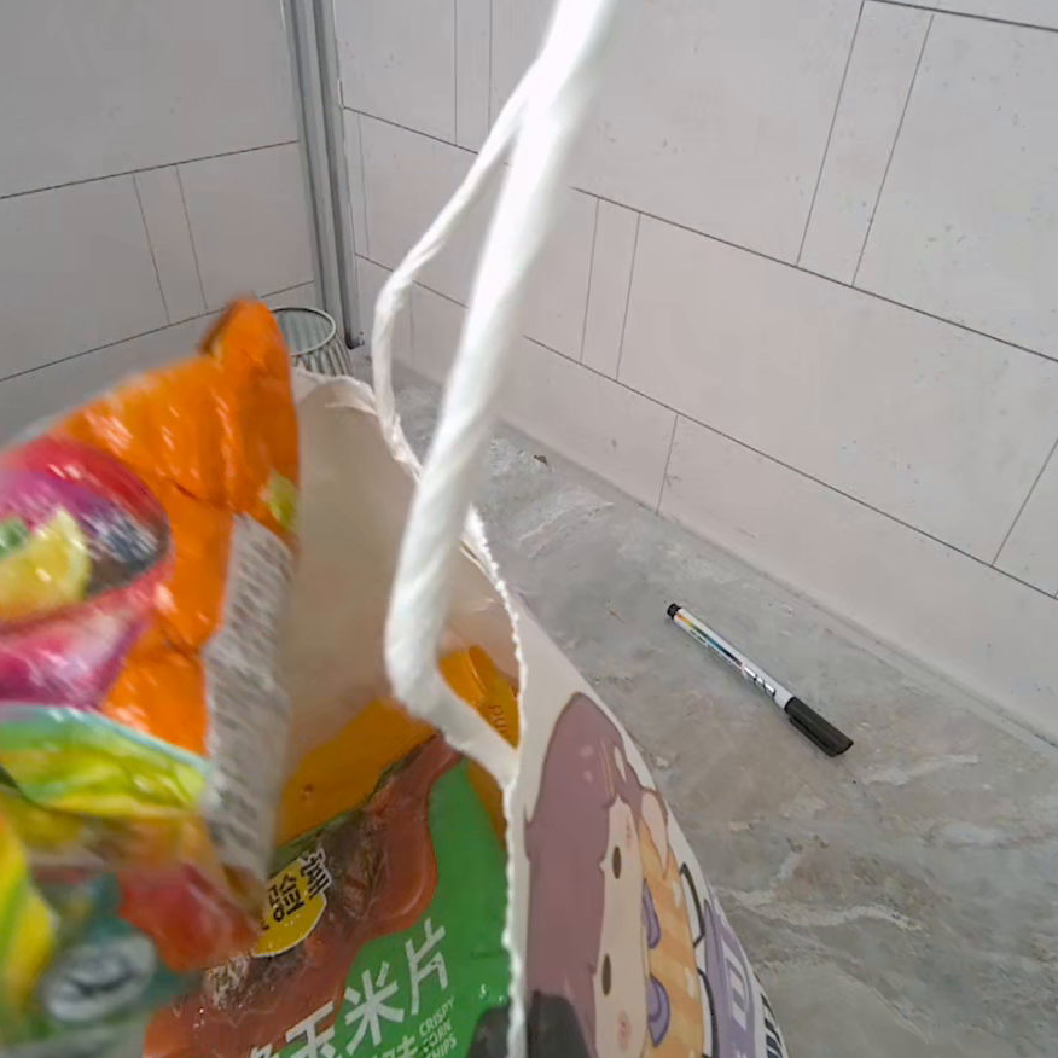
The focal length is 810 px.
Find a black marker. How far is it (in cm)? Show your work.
Pixel: (803, 715)
Endpoints: (669, 608), (844, 752)
Size in the image = √((844 - 669)² + (752 - 608)²) = 227 px
Real size ≈ 13.9 cm
Distance = focal length · real size / size in the image = 810 · 13.9 / 227 = 49.6 cm
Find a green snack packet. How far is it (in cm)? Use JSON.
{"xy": [313, 1052], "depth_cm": 16.6}
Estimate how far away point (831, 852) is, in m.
0.44
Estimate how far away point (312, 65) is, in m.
0.71
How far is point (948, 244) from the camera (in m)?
0.45
